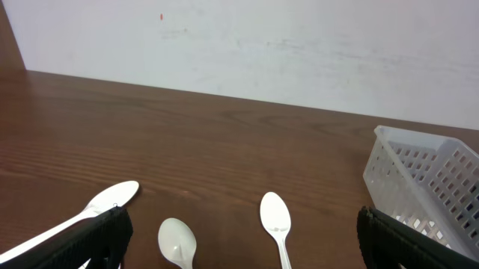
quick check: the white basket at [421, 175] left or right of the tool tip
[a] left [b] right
b
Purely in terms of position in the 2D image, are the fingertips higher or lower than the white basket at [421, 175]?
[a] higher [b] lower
b
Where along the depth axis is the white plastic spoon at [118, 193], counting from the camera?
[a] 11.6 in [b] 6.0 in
a
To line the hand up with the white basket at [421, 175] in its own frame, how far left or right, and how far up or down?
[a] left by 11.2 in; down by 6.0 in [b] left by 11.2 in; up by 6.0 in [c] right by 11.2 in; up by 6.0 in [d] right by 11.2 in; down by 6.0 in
d
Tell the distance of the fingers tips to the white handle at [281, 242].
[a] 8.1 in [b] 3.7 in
a
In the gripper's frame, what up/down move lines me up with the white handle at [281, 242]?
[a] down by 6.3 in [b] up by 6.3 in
a
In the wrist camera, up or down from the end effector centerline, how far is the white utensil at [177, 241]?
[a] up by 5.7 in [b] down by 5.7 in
b
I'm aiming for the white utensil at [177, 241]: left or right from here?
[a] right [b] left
b
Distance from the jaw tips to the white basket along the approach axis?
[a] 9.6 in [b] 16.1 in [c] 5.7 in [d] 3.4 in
a
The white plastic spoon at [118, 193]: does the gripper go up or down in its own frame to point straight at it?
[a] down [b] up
a
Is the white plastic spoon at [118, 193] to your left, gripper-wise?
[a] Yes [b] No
a
